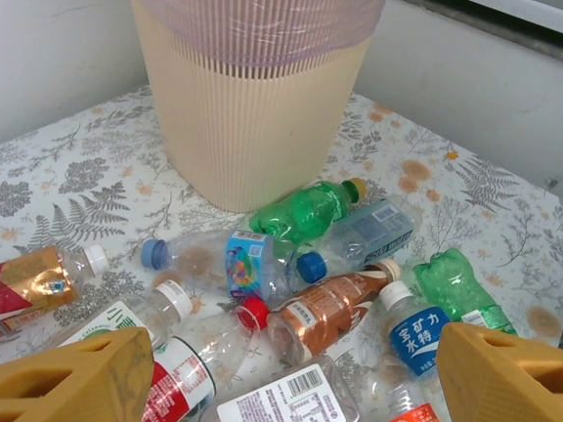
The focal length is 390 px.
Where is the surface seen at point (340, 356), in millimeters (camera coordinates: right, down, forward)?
(59, 146, 388)

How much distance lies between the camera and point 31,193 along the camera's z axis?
477 mm

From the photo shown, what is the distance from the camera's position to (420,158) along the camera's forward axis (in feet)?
2.039

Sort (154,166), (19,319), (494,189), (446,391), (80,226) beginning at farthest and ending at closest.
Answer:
(494,189) → (154,166) → (80,226) → (19,319) → (446,391)

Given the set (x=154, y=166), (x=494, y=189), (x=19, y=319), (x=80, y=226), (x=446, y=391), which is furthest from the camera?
(x=494, y=189)

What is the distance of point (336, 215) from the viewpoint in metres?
0.455

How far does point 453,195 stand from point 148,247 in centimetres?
43.3

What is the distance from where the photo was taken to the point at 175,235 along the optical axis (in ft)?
1.513

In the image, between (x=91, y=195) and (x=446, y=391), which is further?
(x=91, y=195)

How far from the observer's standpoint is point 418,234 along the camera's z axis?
50.9 centimetres

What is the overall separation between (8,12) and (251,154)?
38.8 cm

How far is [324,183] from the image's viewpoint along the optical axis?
467mm

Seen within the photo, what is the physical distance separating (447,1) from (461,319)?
1.893 feet

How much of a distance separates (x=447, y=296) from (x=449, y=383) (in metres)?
0.335

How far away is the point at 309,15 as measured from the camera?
0.998 ft

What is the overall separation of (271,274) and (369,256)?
0.123 metres

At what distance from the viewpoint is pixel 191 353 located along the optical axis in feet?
1.013

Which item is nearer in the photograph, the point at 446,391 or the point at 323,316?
the point at 446,391

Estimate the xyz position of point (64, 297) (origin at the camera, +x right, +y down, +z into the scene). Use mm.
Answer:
(-203, 81, 363)

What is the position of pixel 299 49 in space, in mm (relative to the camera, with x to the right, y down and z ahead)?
(16, -139, 327)

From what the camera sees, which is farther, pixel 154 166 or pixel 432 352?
pixel 154 166

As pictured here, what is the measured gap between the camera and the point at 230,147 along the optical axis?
1.345ft

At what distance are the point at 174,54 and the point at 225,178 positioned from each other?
0.472 ft
